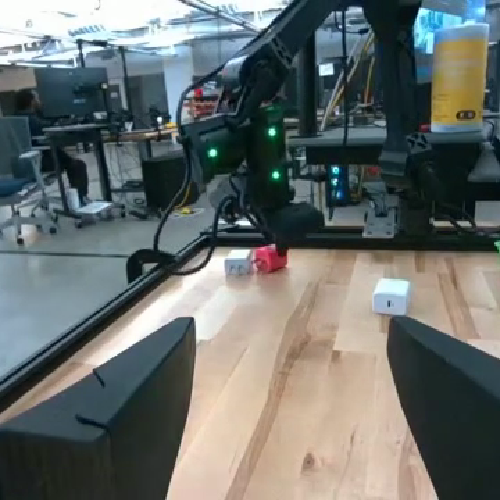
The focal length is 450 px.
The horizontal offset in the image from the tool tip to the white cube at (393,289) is 5.9 inches right.
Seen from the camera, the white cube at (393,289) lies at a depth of 20.5 inches.
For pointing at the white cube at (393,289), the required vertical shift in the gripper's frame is down.
